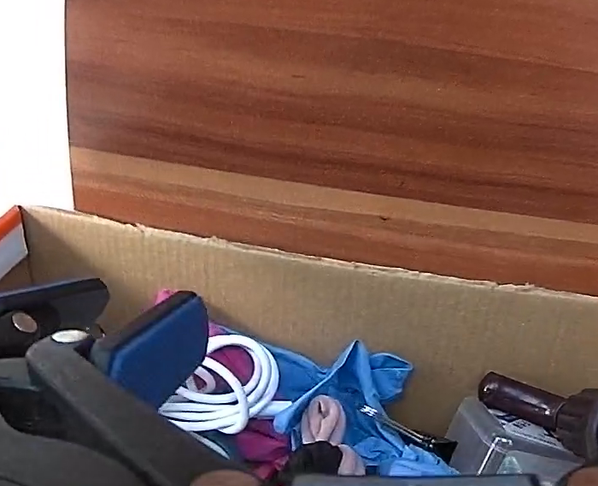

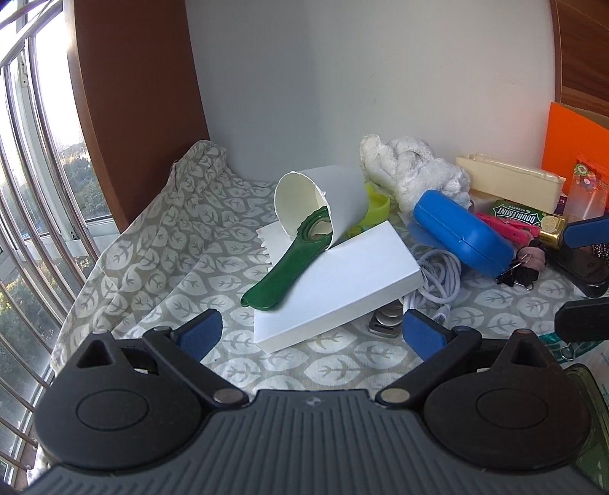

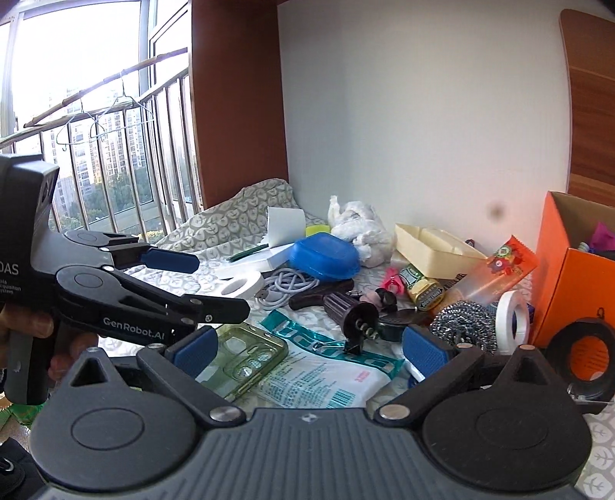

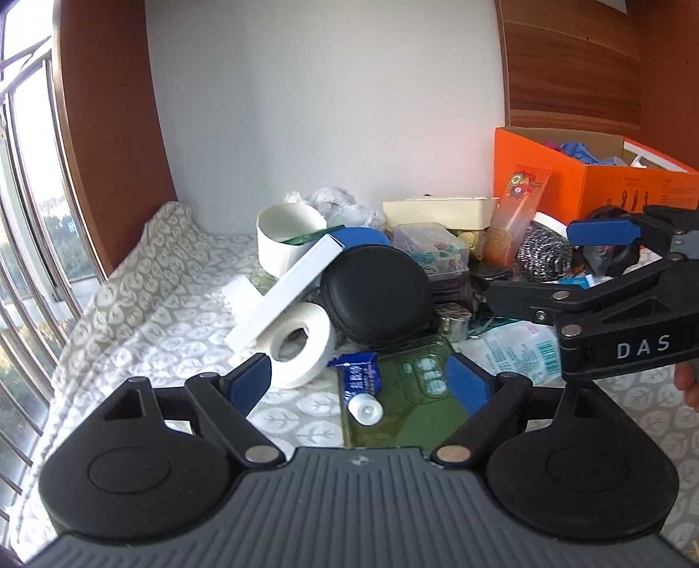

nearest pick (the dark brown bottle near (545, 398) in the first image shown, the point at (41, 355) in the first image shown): point at (41, 355) in the first image shown
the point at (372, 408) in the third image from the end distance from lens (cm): 6
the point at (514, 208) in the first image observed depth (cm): 21
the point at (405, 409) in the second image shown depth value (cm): 6
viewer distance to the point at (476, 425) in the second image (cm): 5
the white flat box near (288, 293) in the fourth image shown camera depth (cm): 22
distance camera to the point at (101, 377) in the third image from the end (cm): 6
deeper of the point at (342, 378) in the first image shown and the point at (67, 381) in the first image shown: point at (342, 378) in the first image shown
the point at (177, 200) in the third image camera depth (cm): 83
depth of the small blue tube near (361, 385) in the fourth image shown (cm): 20
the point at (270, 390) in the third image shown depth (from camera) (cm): 17
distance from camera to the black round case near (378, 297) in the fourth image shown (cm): 22
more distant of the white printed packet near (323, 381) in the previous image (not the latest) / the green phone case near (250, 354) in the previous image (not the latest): green phone case
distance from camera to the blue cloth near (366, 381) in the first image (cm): 24
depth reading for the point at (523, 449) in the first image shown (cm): 20
